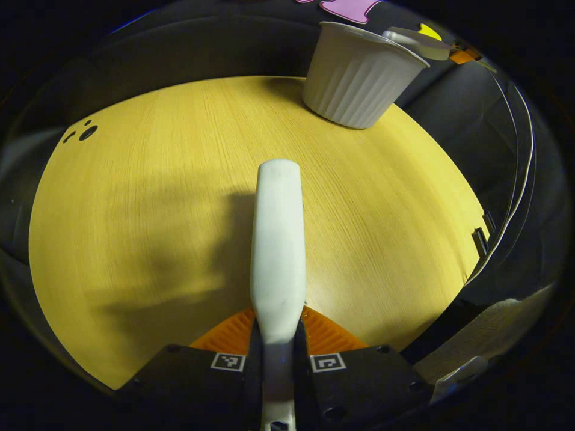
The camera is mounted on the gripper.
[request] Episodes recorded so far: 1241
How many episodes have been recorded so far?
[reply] So far, 1241 episodes have been recorded.
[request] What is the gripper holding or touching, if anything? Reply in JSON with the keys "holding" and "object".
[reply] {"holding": true, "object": "long white object with a rounded end"}
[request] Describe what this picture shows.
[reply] A wrist or hand-held camera looks down at a rounded wood-grain tabletop, with a long pale object held upright in the gripper and a ribbed bin-like container near the far edge.
[request] I want to know how far the surface at (231, 321) is from the camera. Report lengths in centimeters. Reply in plain English.
[reply] Roughly 10.2 cm from the viewpoint.
[request] what is distance of the wooden desktop at pixel (144, 210) to the camera
Report lengths in centimeters. Reply in plain English.
[reply] Roughly 16.7 cm from the viewpoint.
[request] What's the depth to the surface at (119, 158)? Report lengths in centimeters. Reply in plain English.
[reply] I'd say 18.1 cm.
[request] What distance separates the surface at (317, 318) from the wooden desktop at pixel (144, 210)? Report lengths in centimeters. Reply in plain English.
[reply] Approximately 20.4 cm.
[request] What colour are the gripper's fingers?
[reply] The gripper's fingers are orange.
